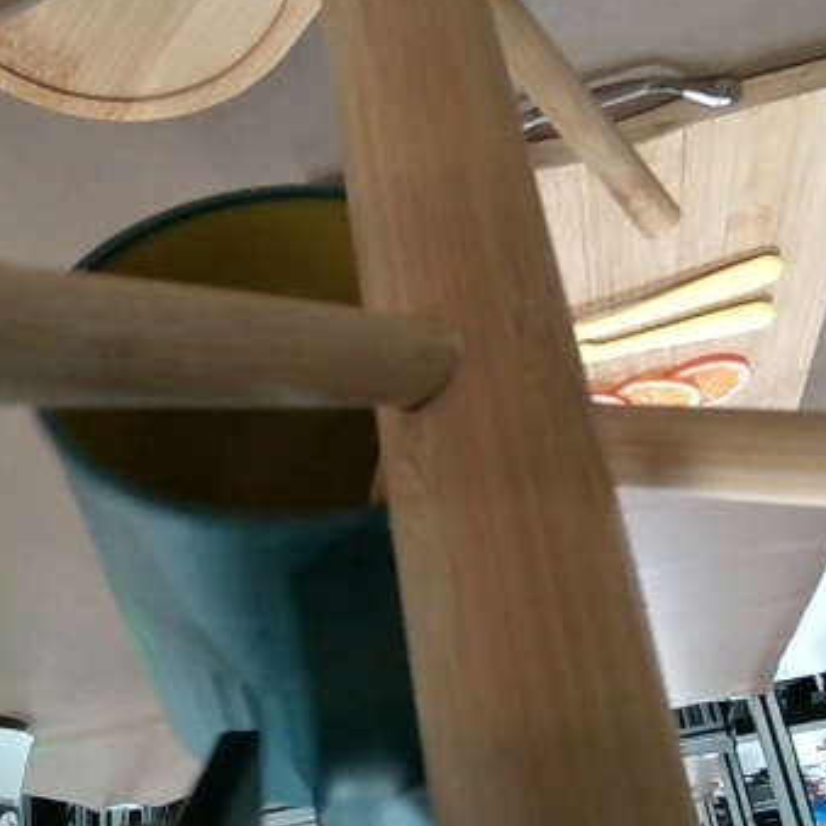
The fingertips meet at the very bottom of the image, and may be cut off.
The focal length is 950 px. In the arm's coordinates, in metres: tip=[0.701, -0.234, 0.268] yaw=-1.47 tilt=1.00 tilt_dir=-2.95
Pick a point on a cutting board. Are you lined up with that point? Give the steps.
Cutting board: pixel (193, 15)
Spot straight below the gripper: (355, 823)
Gap right in the picture ≈ -0.022 m
Gap up in the picture ≈ -0.032 m (as if seen from straight overhead; perspective puts the point's pixel above the landing spot)
Picture right, in the arm's axes = (cos(yaw), sin(yaw)) = (cos(-1.47), sin(-1.47)) = (0.101, -0.995)
Picture up, in the arm's axes = (-sin(yaw), cos(yaw)) = (0.995, 0.101)
Move = gap right * picture right + gap up * picture up = -0.022 * (0.101, -0.995) + (-0.032) * (0.995, 0.101) = (-0.034, 0.019) m
New position = tip + move = (0.701, -0.234) + (-0.034, 0.019) = (0.667, -0.215) m
Distance to move = sqrt((-0.034)^2 + 0.019^2) = 0.039 m
Lined up (within 0.02 m)? 0.039 >= 0.02, so no
